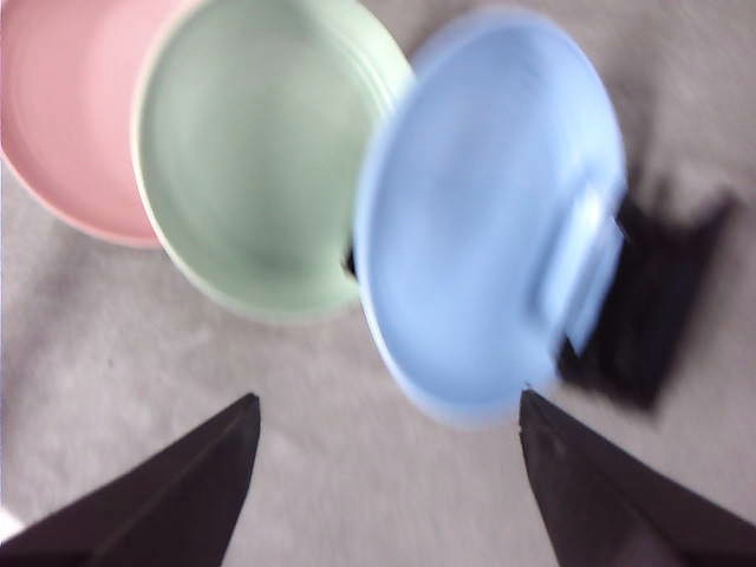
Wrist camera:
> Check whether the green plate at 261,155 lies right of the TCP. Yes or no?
No
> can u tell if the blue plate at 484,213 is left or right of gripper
Right
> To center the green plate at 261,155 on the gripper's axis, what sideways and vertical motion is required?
Left by 7.8 centimeters, then up by 2.6 centimeters
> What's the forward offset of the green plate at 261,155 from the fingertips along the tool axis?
23.1 centimeters
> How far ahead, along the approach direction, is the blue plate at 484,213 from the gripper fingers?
19.8 centimeters
